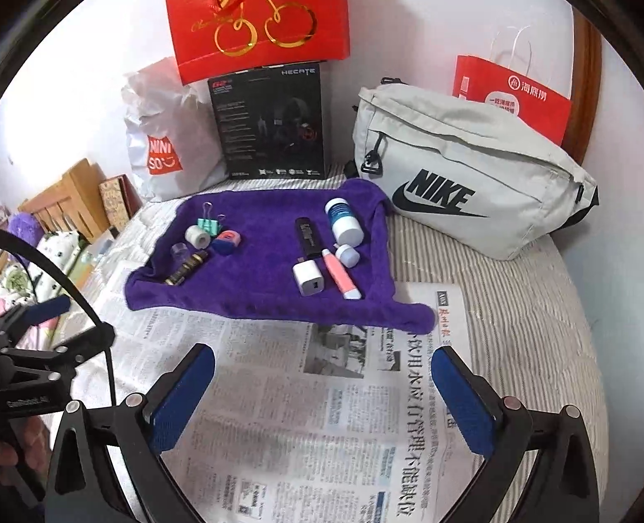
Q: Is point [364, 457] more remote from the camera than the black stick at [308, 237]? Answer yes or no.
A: No.
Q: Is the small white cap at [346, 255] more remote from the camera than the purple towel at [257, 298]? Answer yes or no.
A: Yes.
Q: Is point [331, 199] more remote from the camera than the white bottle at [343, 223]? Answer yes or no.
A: Yes.
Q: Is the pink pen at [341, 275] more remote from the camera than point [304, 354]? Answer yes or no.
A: Yes.
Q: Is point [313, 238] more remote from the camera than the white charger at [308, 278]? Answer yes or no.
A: Yes.
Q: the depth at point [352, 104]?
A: Around 0.436 m.
